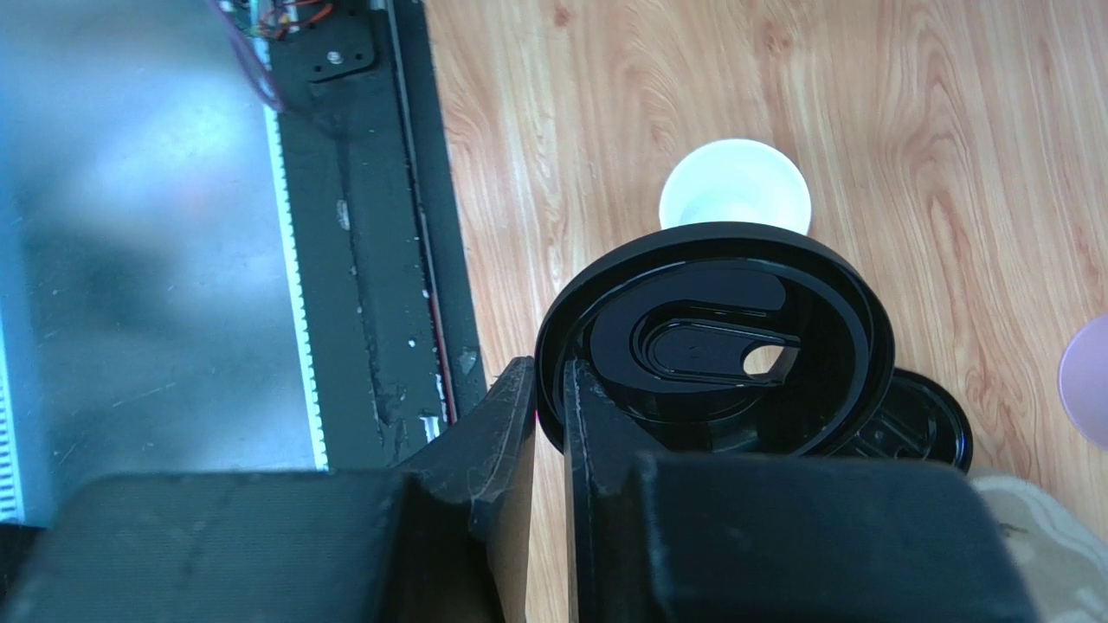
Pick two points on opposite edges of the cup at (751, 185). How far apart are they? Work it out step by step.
Actual span: about 8.3 cm
Opposite edges: (666, 182), (807, 187)
Apparent span = sqrt((807 - 666)^2 + (187 - 182)^2) = 141 px
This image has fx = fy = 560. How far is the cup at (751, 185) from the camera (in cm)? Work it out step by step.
Distance from the camera = focal length * actual span / apparent span = 560 * 8.3 / 141 = 33.0 cm
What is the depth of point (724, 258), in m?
0.126
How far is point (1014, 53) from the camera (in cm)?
39.1
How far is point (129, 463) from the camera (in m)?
0.536
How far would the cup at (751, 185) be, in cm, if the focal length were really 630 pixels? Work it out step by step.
Distance from the camera = focal length * actual span / apparent span = 630 * 8.3 / 141 = 37.1 cm
